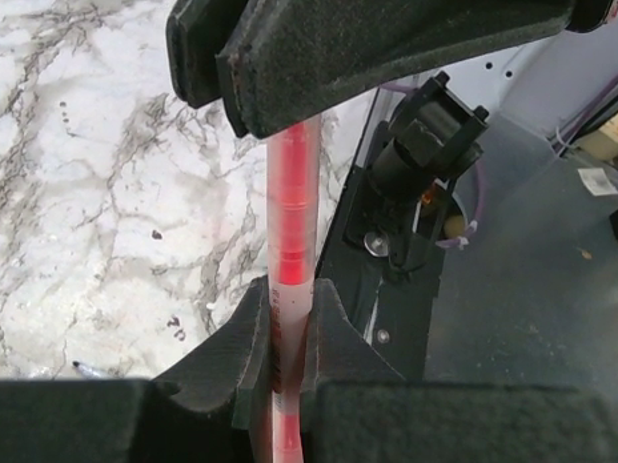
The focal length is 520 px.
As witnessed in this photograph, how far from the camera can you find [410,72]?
0.092 meters

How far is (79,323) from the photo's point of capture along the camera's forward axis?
1.248 feet

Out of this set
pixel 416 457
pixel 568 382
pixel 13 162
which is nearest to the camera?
pixel 416 457

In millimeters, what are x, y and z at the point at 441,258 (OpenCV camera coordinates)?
(143, 29, 562)

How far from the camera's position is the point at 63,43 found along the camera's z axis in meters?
0.513

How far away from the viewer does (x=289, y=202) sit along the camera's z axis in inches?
3.92

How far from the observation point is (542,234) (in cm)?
66.0

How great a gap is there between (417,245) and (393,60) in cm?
47.7

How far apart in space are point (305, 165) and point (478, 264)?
525 millimetres

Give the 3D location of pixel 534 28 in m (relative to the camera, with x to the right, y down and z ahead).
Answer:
(0.046, -0.041, 0.103)

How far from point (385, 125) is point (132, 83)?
0.296 metres

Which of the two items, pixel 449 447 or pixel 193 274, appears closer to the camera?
pixel 449 447

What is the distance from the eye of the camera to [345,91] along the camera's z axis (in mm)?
84

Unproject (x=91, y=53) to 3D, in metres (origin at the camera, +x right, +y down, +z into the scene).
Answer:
(-0.217, -0.178, 0.520)

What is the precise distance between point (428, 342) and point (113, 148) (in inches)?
13.47

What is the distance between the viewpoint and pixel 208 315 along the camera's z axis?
0.424m

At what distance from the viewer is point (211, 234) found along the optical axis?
466 mm

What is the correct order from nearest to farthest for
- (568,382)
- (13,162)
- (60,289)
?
(60,289), (13,162), (568,382)

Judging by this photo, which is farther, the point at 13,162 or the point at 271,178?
the point at 13,162

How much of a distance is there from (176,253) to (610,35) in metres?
0.622

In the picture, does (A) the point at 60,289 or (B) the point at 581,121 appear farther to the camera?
(B) the point at 581,121

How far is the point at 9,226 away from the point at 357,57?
1.287ft

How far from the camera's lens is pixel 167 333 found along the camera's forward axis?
40.3cm
